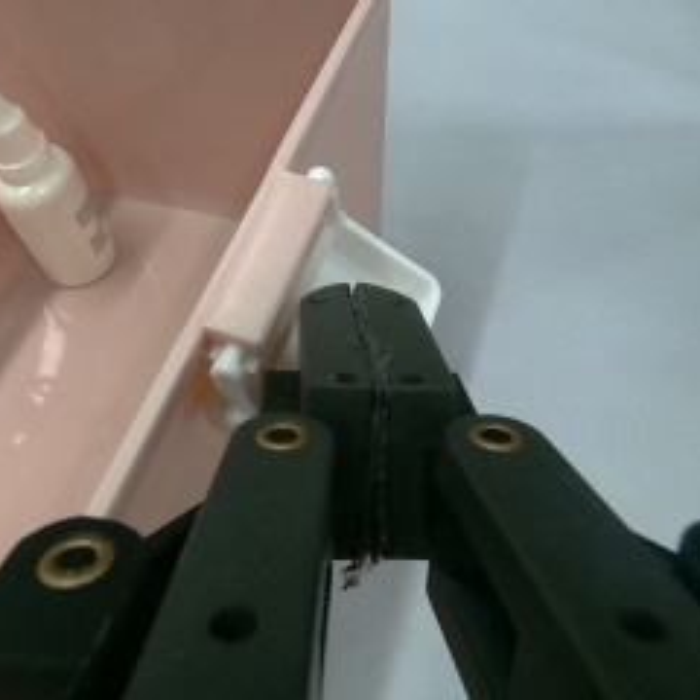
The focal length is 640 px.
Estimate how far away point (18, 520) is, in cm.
20.8
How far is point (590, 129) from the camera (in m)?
0.280
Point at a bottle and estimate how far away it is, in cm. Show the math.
Pixel: (39, 191)
Opposite edges: (2, 206), (70, 160)
Size in pixels = √((70 - 2)² + (206 - 160)²) = 82 px
True size ≈ 2.8 cm
Distance from the camera = focal length × true size / size in pixels = 640 × 2.8 / 82 = 21.9 cm
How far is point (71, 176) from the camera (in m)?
0.221
